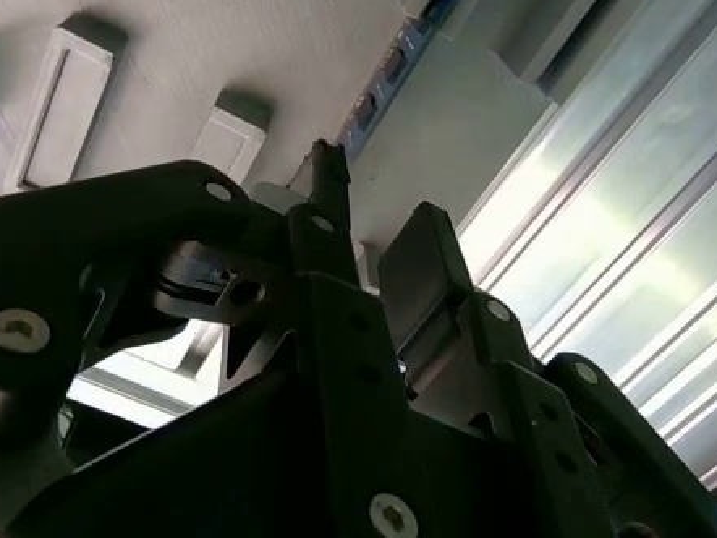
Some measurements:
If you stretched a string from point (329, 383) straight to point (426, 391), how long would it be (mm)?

54

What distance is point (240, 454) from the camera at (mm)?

73

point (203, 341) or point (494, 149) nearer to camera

point (494, 149)

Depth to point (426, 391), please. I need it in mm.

130

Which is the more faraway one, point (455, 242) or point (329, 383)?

point (455, 242)

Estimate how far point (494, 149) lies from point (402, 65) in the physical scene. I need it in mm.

50

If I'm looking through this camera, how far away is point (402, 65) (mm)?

171

